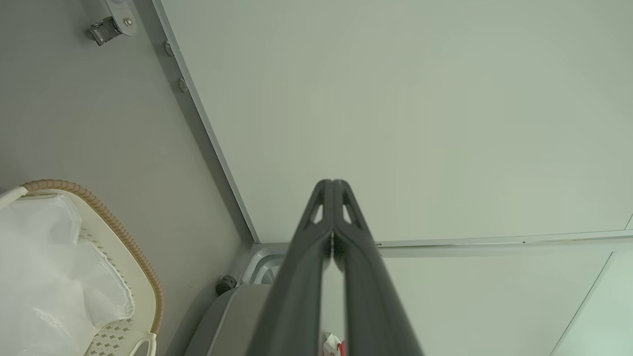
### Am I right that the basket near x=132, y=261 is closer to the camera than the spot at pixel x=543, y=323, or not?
yes

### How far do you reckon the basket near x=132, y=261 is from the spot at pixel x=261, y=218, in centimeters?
approx 50.9 centimeters

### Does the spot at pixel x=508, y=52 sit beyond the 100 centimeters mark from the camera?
no

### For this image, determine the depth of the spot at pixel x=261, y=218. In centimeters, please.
Its depth is about 92.6 centimeters.

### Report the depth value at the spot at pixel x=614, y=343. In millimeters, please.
It's about 1045 millimeters away.

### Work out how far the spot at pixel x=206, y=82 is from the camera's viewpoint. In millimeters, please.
Looks like 676 millimeters.

